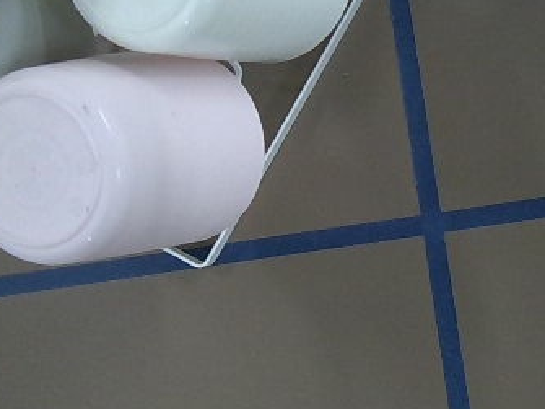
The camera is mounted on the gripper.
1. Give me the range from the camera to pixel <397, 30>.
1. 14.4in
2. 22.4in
1.
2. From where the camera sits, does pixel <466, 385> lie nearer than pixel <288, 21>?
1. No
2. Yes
1.
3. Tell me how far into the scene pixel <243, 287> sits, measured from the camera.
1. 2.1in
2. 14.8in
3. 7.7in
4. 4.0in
2.
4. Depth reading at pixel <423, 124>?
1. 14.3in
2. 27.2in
1.
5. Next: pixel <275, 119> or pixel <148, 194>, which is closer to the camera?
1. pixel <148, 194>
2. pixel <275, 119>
1.
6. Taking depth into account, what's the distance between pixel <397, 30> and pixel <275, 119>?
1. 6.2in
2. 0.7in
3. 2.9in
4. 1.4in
3.
